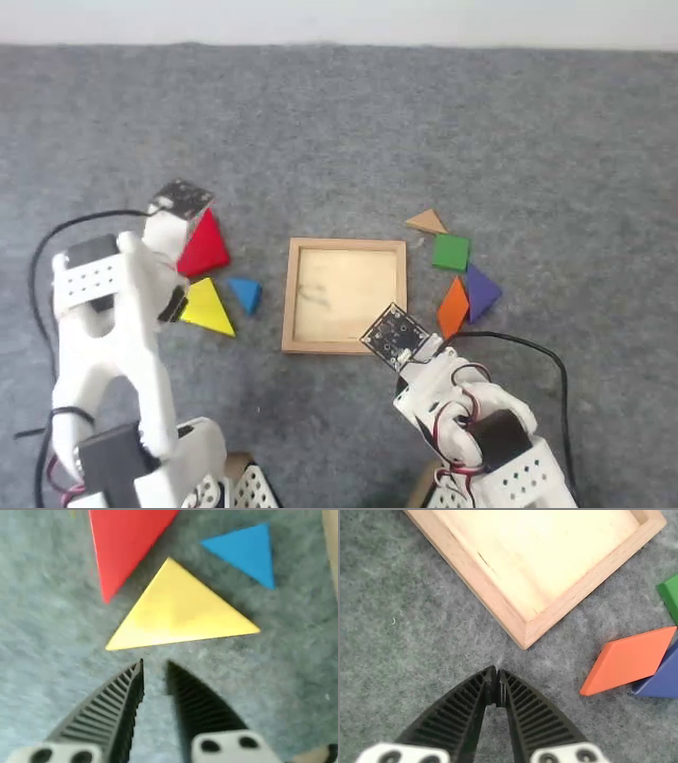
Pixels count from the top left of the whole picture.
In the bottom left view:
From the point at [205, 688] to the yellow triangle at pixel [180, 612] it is 5 cm.
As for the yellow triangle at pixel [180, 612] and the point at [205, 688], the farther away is the yellow triangle at pixel [180, 612].
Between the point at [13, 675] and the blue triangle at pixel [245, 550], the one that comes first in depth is the blue triangle at pixel [245, 550].
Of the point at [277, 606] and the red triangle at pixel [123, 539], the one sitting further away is the point at [277, 606].
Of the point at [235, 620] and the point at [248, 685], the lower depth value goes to the point at [235, 620].
